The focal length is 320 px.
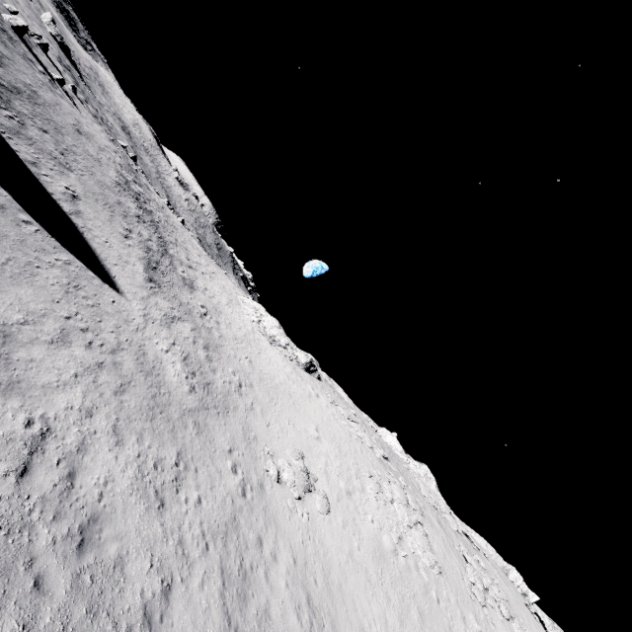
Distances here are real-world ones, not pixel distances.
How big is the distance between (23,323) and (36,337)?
54cm

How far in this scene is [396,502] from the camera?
27359mm

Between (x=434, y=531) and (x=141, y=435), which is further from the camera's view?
(x=434, y=531)

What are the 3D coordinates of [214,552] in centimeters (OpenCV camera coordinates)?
(-333, 777, 1038)

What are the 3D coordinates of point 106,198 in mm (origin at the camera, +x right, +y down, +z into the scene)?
(-14952, -8338, 22516)

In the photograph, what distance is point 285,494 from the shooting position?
17.4m

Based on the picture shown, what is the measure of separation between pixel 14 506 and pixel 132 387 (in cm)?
647

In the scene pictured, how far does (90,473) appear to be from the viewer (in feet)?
27.6

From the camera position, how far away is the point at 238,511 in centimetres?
1317

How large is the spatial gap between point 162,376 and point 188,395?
1.68 m

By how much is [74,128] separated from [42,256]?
1951 centimetres

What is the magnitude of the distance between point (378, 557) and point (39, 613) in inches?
764

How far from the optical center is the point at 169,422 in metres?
13.3

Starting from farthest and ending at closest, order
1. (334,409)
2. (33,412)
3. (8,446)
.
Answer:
(334,409) → (33,412) → (8,446)

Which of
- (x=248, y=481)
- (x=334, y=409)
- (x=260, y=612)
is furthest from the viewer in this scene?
(x=334, y=409)

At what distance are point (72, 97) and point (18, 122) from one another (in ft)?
78.2

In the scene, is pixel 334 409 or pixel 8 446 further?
pixel 334 409

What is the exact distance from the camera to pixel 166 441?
1218 cm

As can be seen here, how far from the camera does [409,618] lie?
17531 millimetres

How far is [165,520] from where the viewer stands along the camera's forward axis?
31.2ft

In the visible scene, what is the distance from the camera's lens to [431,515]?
31.0m

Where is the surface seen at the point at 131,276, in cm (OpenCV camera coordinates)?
(-1110, -235, 1905)

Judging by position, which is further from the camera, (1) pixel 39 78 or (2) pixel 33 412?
(1) pixel 39 78
